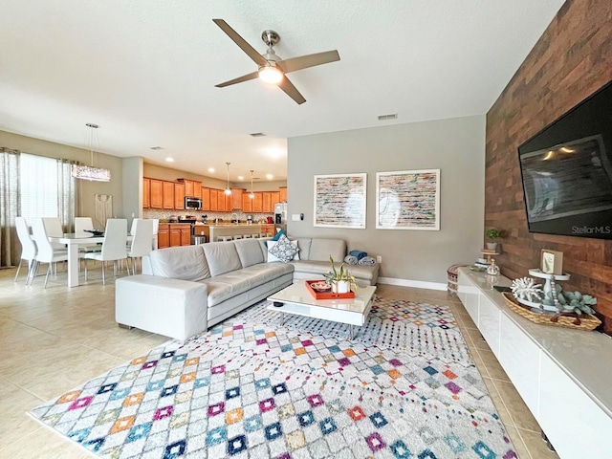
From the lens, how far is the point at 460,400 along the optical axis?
1.58 m

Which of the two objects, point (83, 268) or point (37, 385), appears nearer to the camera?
point (37, 385)

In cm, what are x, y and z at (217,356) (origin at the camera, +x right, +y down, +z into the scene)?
(-72, 104, 205)

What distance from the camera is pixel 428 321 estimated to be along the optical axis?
2.77 m

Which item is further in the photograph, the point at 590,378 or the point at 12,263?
the point at 12,263

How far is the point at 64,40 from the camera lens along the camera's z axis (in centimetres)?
230

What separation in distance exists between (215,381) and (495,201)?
12.4 feet

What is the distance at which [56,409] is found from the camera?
147 cm

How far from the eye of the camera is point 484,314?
2102mm

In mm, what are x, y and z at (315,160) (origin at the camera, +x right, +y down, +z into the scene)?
(178, -1359, 4906)

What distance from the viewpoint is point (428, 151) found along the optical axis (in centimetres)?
411

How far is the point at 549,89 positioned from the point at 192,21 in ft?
9.71

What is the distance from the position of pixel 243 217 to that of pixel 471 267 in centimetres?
933

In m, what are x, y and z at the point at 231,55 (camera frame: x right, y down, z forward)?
(-0.73, -1.72, 2.47)

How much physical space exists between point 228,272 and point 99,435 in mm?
2205

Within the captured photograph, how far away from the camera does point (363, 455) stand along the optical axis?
1189mm

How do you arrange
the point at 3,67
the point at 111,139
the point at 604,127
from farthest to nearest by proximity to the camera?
the point at 111,139, the point at 3,67, the point at 604,127

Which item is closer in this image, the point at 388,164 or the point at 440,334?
the point at 440,334

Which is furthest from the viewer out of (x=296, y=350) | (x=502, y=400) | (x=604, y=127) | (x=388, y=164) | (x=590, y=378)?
(x=388, y=164)

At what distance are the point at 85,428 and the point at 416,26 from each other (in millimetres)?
3521

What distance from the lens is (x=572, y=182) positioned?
4.90 feet

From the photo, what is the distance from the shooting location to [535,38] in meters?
2.19

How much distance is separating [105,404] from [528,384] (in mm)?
2393
